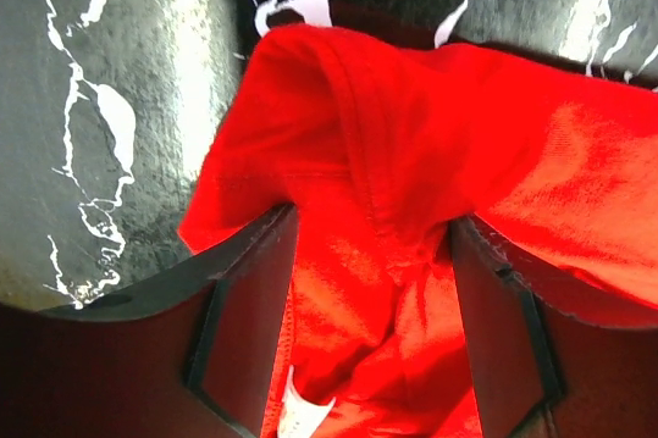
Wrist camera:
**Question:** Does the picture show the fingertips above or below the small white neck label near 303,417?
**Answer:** Above

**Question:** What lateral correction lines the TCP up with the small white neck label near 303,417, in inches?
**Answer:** Left 0.9 inches

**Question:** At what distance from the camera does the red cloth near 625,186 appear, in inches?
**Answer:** 5.6 inches

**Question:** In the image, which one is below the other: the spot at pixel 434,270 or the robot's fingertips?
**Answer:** The spot at pixel 434,270

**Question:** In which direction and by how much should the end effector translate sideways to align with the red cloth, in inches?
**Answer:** Right 3.0 inches

